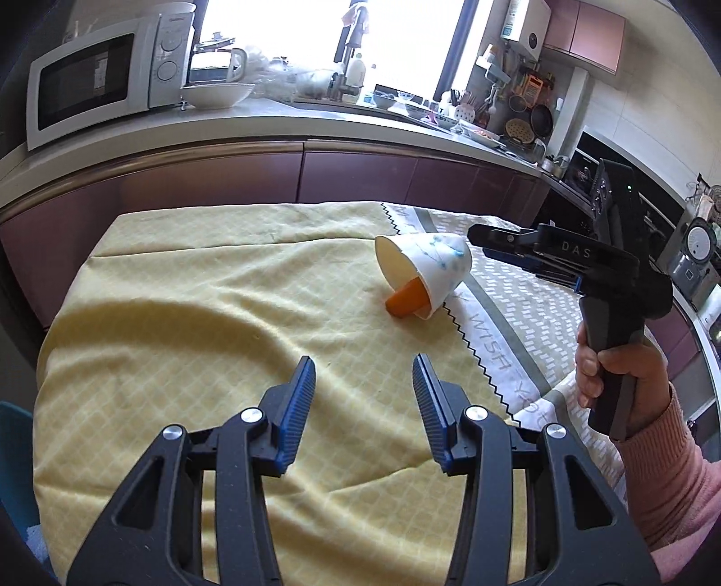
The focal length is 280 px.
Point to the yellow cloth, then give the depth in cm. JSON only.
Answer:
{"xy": [203, 307], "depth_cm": 17.2}

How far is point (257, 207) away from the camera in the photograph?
31.4 cm

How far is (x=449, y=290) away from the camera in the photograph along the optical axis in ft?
0.794

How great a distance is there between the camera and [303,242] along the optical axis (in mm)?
278

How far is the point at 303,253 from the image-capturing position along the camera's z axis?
10.30 inches

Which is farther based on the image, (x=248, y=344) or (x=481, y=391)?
(x=481, y=391)

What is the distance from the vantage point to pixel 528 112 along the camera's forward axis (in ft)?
4.566

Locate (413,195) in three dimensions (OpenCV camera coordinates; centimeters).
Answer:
(14.9, -28.4, 78.1)

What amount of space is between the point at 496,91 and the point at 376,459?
1.898 metres

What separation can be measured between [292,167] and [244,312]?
433mm

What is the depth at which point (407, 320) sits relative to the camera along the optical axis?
23.8 cm

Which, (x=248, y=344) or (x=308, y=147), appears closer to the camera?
(x=248, y=344)

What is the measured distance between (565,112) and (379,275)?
6.959 feet

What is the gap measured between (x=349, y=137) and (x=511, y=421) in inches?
23.12

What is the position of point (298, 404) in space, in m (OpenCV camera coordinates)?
(-0.023, 0.040, 0.092)

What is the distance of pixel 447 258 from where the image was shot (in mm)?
243

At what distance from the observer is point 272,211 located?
314 mm

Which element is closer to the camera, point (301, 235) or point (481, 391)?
point (481, 391)
